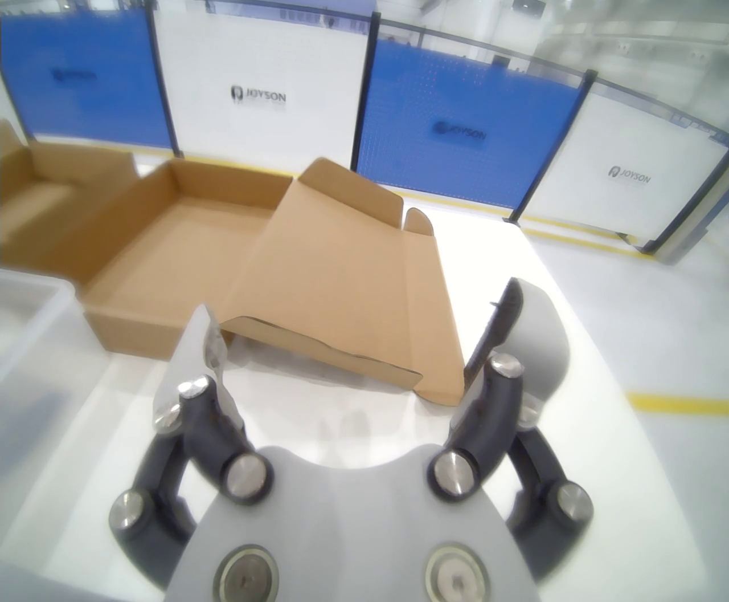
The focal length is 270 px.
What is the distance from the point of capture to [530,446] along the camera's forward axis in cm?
7.7

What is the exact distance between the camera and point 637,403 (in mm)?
1339

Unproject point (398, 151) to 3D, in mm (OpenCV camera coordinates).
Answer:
(336, -1125, 2161)

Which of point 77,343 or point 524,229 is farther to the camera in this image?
point 524,229

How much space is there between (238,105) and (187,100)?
406mm

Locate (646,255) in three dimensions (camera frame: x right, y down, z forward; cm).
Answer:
(287.7, -38.0, 251.0)

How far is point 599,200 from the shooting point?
232.1 centimetres

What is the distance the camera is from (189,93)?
1.981m

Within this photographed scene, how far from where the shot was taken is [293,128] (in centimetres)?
210.8

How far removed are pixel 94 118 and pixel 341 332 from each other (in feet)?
10.561

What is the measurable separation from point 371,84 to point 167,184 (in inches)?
76.68

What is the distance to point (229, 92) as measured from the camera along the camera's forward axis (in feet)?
6.437

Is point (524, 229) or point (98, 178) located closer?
point (98, 178)

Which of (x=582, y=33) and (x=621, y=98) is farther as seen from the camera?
(x=621, y=98)

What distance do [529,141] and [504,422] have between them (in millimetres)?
2643

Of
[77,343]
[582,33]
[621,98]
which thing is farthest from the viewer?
[621,98]

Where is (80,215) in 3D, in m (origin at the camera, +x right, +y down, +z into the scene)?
(-0.337, -0.095, 0.318)

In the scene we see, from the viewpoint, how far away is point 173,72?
6.182ft

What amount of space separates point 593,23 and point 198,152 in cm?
308.2

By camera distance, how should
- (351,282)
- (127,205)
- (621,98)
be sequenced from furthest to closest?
1. (621,98)
2. (127,205)
3. (351,282)

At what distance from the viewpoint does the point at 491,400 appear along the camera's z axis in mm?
74

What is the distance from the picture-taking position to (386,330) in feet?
1.041

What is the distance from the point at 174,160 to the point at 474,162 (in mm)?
2301
